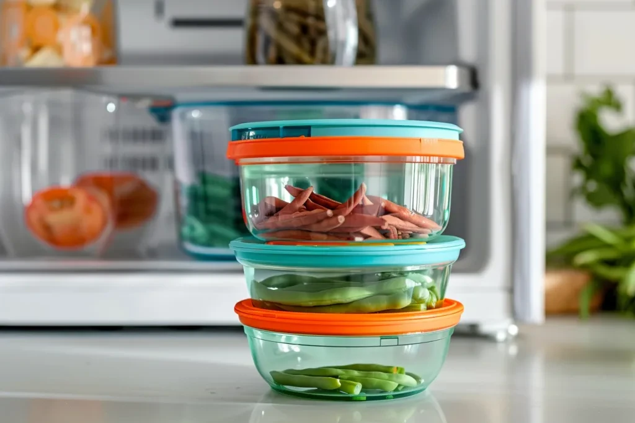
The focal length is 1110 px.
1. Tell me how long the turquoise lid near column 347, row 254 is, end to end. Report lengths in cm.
14.9 cm
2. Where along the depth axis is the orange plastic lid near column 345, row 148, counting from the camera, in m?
0.725 m
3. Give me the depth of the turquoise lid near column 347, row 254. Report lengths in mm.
723 mm
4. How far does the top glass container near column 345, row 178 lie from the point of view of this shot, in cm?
73.9 cm
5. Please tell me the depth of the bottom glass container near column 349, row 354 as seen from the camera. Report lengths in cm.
72.9 cm
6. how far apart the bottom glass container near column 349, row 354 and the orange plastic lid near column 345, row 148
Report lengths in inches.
5.3 in
